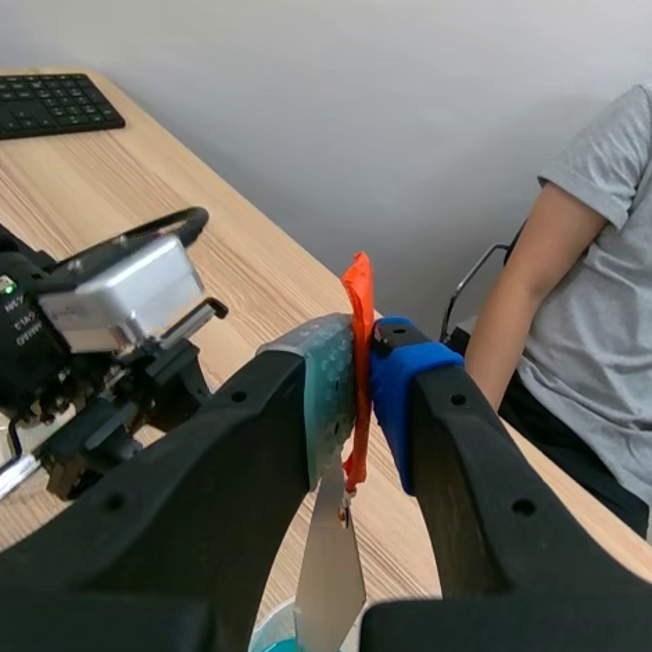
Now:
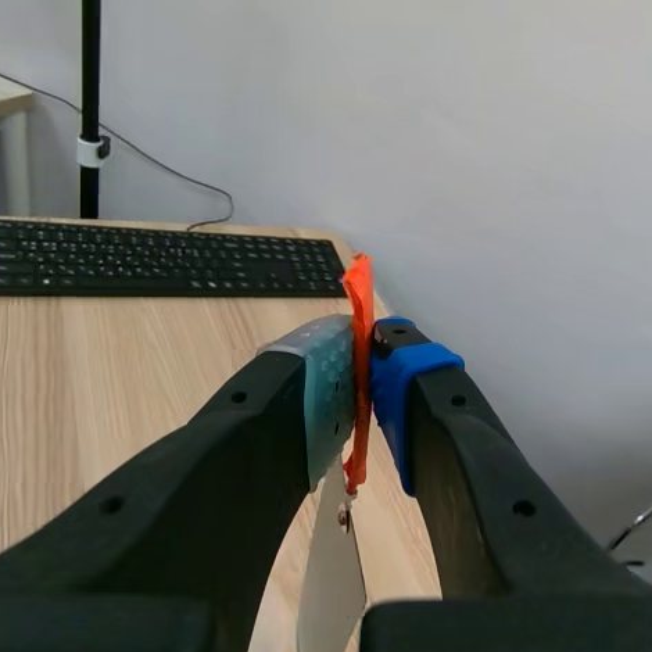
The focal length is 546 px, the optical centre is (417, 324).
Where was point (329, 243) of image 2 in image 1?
[83, 77]
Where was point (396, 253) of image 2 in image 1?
[165, 79]
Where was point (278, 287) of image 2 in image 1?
[31, 126]
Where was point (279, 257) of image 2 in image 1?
[24, 95]
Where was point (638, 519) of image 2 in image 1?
[460, 286]
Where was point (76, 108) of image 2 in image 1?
out of view
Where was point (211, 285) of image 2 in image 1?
out of view
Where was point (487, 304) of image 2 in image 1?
[276, 117]
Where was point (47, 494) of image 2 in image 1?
out of view
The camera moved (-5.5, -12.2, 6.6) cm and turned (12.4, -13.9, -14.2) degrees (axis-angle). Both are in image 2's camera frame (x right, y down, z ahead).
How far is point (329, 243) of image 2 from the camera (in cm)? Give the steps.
Same point in image 1: (83, 77)
Lens distortion: too large to triangulate
Depth: about 80.4 cm
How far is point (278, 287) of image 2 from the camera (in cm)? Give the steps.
Same point in image 1: (31, 126)
Lens distortion: too large to triangulate
Depth: about 69.6 cm
